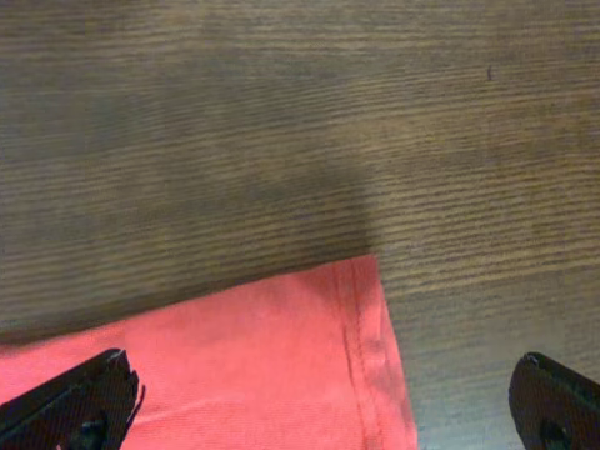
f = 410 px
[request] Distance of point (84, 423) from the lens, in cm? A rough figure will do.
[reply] Around 8 centimeters.
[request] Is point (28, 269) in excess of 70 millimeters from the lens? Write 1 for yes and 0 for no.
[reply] 1
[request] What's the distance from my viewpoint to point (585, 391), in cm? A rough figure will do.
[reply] That's 7 centimeters.
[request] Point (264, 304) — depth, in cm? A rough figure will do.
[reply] Looks like 14 centimeters.
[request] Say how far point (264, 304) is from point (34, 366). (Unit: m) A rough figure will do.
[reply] About 0.08 meters, straight-line.
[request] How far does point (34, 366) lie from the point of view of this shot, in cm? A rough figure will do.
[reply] Depth: 14 centimeters.
